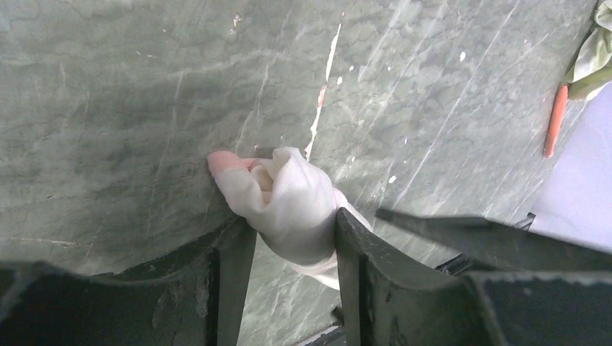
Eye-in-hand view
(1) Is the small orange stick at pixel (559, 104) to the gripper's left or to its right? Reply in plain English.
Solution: Aligning the TCP with the small orange stick at pixel (559, 104) requires a shift to the right.
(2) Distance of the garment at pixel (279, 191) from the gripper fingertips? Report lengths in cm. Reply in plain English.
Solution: From the end effector fingertips to the garment at pixel (279, 191) it is 3.1 centimeters.
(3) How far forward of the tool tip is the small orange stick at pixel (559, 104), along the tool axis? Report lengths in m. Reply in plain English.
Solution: The small orange stick at pixel (559, 104) lies ahead of the gripper tips, along the gripper axis, by 0.228 meters.
